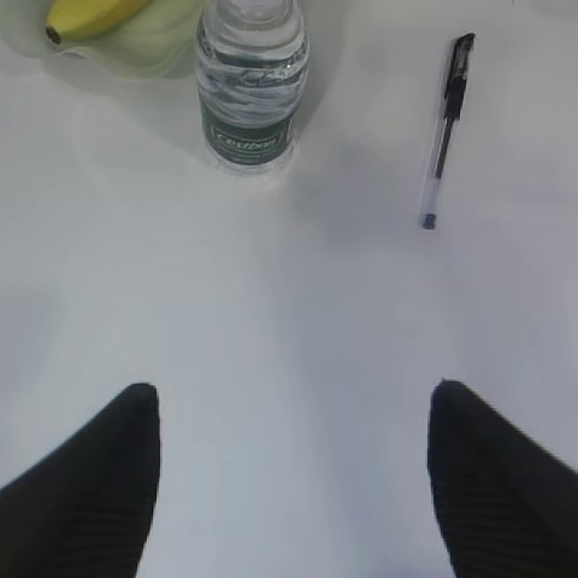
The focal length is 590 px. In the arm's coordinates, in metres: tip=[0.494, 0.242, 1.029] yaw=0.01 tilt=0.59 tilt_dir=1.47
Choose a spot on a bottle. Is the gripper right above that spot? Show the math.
Bottle: pixel (253, 41)
Going straight down, the gripper lands at: (257, 410)
Gap right in the image: about -0.009 m
Gap up in the image: about 0.165 m
Image right, in the arm's axes = (cos(yaw), sin(yaw)) = (cos(0.01), sin(0.01)) = (1.000, 0.010)
Image up, in the arm's axes = (-sin(yaw), cos(yaw)) = (-0.010, 1.000)
Move = gap right * image right + gap up * image up = -0.009 * (1.000, 0.010) + 0.165 * (-0.010, 1.000) = (-0.011, 0.165) m
Goal = tip + move = (0.494, 0.242) + (-0.011, 0.165) = (0.483, 0.407) m
Distance to move = sqrt((-0.011)^2 + 0.165^2) = 0.165 m
Lined up (within 0.02 m)? 0.165 >= 0.02, so no
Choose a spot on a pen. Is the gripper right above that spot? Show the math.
Pen: pixel (461, 48)
Going straight down, the gripper lands at: (257, 410)
Gap right in the image: about 0.141 m
Gap up in the image: about 0.254 m
Image right, in the arm's axes = (cos(yaw), sin(yaw)) = (cos(0.01), sin(0.01)) = (1.000, 0.010)
Image up, in the arm's axes = (-sin(yaw), cos(yaw)) = (-0.010, 1.000)
Move = gap right * image right + gap up * image up = 0.141 * (1.000, 0.010) + 0.254 * (-0.010, 1.000) = (0.138, 0.255) m
Goal = tip + move = (0.494, 0.242) + (0.138, 0.255) = (0.632, 0.497) m
Distance to move = sqrt(0.138^2 + 0.255^2) = 0.290 m
Lined up (within 0.02 m)? 0.290 >= 0.02, so no
